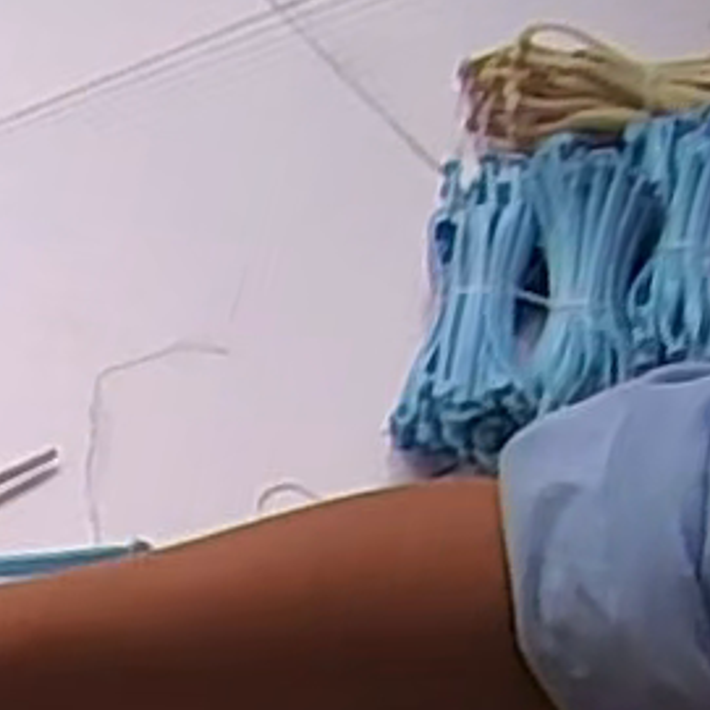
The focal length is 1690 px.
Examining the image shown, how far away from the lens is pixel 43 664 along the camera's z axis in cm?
30.8

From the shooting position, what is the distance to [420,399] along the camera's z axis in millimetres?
881

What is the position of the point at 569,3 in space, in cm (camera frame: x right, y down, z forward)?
(15.1, -24.6, 123.3)

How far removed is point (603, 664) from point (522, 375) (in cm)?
52.6

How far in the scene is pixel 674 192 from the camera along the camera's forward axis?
0.98 m

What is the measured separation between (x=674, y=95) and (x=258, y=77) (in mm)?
287

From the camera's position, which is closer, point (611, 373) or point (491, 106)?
point (611, 373)

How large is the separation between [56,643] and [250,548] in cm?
6.3

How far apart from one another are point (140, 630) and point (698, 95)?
773mm

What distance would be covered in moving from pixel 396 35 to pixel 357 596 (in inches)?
34.07

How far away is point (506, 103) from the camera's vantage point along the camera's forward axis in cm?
104.8

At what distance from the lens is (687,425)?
0.37 meters

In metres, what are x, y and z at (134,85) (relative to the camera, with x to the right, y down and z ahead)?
(-0.144, -0.176, 1.117)

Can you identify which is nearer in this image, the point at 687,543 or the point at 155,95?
the point at 687,543

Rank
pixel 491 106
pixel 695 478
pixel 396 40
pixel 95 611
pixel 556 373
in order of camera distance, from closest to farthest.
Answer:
pixel 95 611, pixel 695 478, pixel 556 373, pixel 491 106, pixel 396 40

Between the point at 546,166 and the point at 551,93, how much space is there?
0.09 m

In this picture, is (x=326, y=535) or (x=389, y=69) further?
(x=389, y=69)

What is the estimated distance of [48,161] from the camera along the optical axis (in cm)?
113.3

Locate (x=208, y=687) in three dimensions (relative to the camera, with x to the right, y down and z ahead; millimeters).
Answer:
(-30, 67, 335)

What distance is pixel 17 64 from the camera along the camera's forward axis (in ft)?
4.99

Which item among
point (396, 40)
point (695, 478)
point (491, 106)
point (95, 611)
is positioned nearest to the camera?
point (95, 611)

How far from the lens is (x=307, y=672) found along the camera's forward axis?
0.35 meters

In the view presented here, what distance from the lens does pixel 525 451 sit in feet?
1.26
